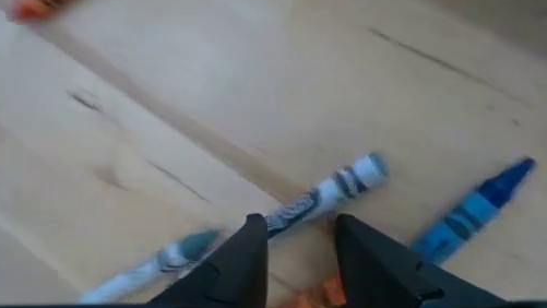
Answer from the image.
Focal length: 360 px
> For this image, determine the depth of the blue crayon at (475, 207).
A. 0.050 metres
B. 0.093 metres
B
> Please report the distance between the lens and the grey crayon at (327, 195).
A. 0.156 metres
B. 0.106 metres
B
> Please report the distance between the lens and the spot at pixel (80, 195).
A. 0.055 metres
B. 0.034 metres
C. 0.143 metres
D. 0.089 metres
C
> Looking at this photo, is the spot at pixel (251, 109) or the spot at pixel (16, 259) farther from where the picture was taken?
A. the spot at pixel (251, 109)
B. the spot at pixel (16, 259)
B
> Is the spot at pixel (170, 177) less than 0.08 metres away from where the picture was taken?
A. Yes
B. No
B
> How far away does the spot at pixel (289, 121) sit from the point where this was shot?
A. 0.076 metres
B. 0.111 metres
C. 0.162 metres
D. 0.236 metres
B
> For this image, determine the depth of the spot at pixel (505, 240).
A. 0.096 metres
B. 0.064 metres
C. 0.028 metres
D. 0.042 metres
A
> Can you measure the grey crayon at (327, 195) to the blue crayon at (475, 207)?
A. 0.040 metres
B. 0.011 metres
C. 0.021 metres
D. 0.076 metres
A
